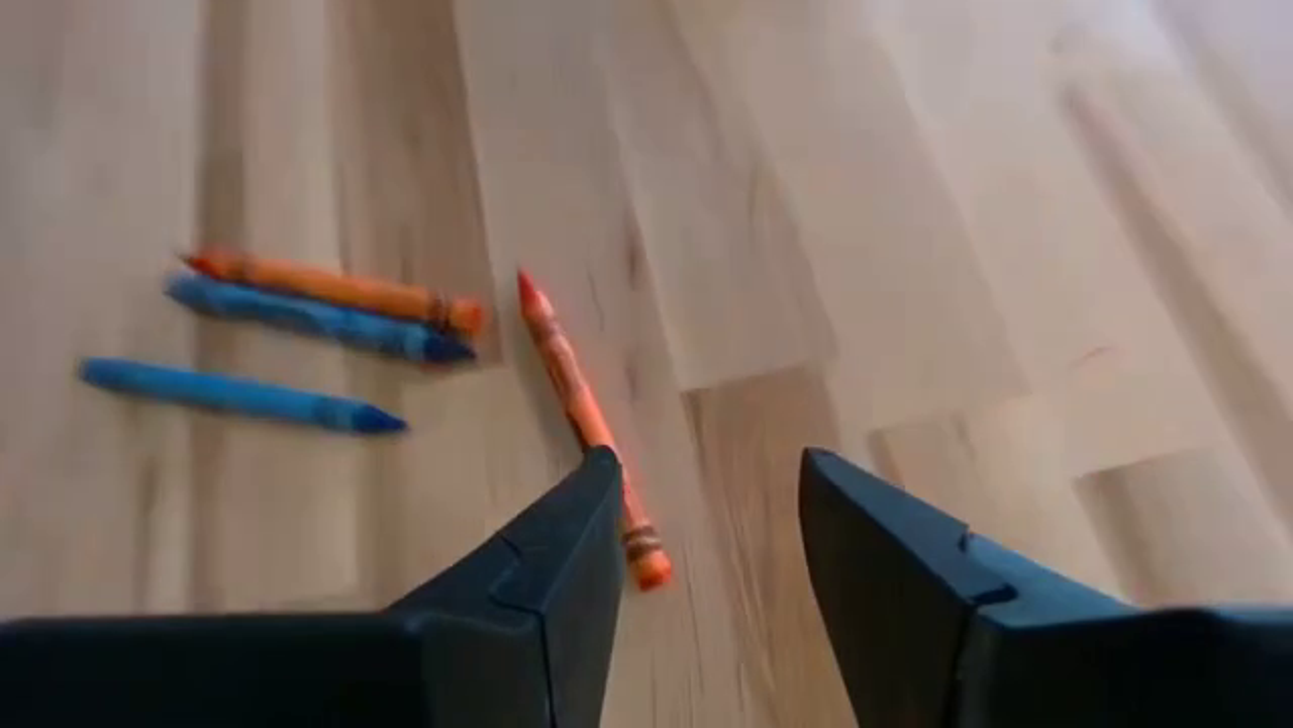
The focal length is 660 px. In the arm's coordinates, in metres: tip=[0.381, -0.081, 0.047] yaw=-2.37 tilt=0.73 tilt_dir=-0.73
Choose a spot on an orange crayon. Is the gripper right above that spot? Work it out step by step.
Orange crayon: at (582, 413)
Going straight down, the gripper lands at: (716, 523)
Gap right in the image: about -0.034 m
Gap up in the image: about 0.027 m
Image right, in the arm's axes = (cos(yaw), sin(yaw)) = (cos(-2.37), sin(-2.37)) = (-0.717, -0.697)
Image up, in the arm's axes = (-sin(yaw), cos(yaw)) = (0.697, -0.717)
Move = gap right * image right + gap up * image up = -0.034 * (-0.717, -0.697) + 0.027 * (0.697, -0.717) = (0.043, 0.004) m
Goal = tip + move = (0.381, -0.081) + (0.043, 0.004) = (0.424, -0.077) m
Length of the move = sqrt(0.043^2 + 0.004^2) = 0.043 m
Lined up (within 0.02 m)? 0.043 >= 0.02, so no
